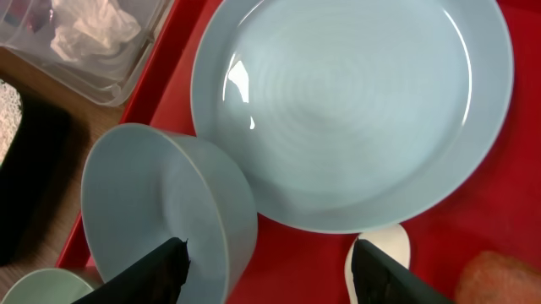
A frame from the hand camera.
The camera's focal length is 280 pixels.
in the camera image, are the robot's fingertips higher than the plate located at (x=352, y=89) No.
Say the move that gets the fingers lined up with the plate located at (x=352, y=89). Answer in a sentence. In the plane normal to the approach direction, the tool must move to align with the plate located at (x=352, y=89) by 54 millimeters to the right and 34 millimeters up.
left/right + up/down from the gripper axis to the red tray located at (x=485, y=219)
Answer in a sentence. In the gripper's frame, pointing the fingers straight at the red tray located at (x=485, y=219) calls for a shift of 122 millimeters to the right and 27 millimeters down.
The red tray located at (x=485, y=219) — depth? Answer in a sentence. The camera depth at the red tray located at (x=485, y=219) is 152 millimeters.
